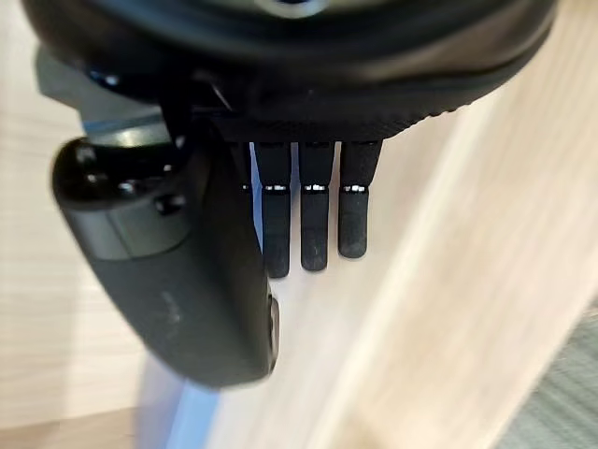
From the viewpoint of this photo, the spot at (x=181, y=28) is 4 cm away.
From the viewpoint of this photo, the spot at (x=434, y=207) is 14 cm away.
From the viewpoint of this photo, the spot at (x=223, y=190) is 6 cm away.
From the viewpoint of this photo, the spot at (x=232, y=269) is 6 cm away.
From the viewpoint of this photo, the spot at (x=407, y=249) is 15 cm away.
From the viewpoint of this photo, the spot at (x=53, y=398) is 39 cm away.
